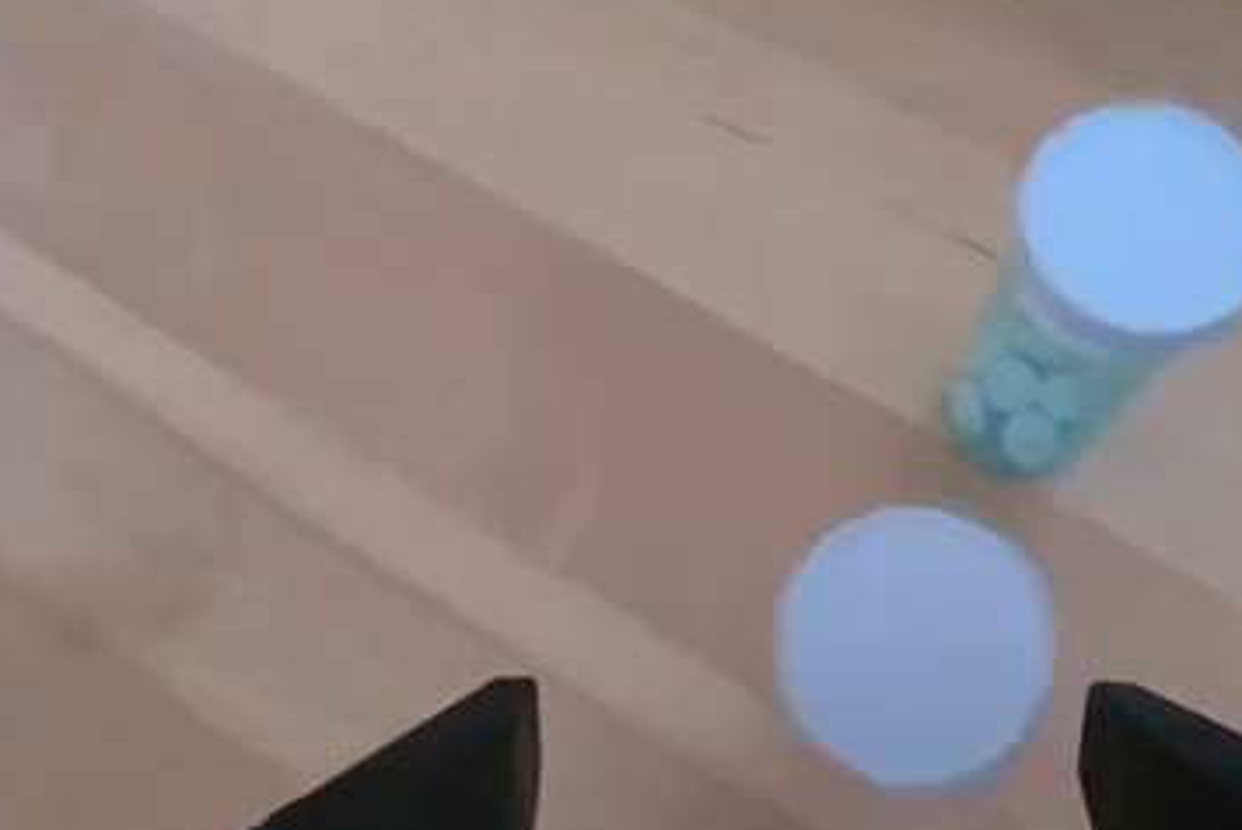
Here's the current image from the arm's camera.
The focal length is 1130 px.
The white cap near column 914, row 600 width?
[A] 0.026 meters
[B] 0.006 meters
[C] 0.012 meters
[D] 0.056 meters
[A] 0.026 meters

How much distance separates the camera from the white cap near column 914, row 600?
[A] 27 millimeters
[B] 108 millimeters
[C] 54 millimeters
[B] 108 millimeters

